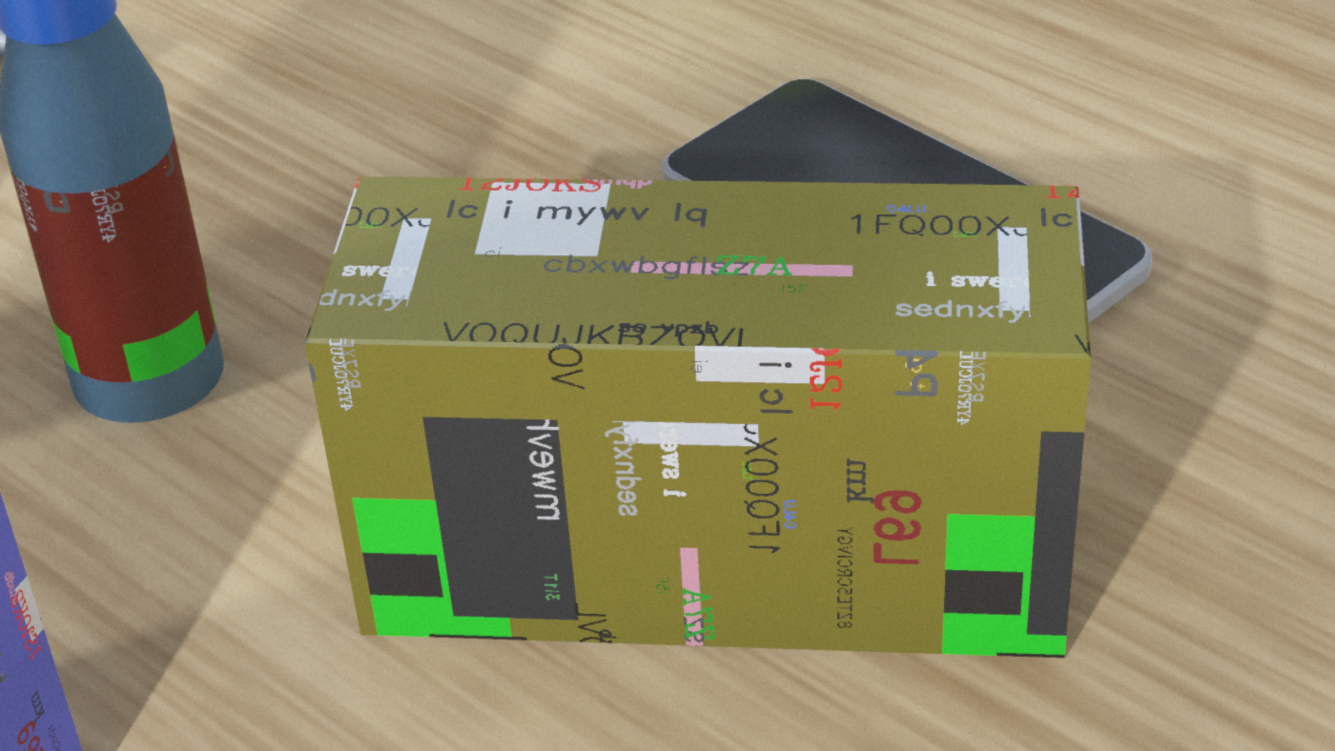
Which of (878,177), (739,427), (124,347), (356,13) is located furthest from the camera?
(356,13)

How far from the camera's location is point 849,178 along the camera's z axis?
2.359 feet

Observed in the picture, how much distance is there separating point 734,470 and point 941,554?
0.179 ft

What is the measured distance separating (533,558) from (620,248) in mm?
79

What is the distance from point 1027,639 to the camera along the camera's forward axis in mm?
572

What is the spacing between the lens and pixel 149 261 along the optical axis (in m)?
0.63

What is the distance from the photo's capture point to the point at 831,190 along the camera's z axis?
56.4 cm

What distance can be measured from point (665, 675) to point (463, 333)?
0.11 metres

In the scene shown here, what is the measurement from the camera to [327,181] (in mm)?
746

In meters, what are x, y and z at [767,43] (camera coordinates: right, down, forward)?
(0.034, -0.112, 0.795)

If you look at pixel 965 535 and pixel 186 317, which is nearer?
pixel 965 535

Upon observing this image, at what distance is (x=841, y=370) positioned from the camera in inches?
20.54

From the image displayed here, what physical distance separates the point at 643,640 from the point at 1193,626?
13.6 cm

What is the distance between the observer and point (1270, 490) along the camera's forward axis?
2.026ft

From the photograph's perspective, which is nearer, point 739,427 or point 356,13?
point 739,427

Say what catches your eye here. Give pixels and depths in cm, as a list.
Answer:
- box (708, 412): 53.3 cm

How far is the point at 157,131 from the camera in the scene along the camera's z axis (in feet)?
2.02

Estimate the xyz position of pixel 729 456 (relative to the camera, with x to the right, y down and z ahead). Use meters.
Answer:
(0.014, 0.019, 0.542)
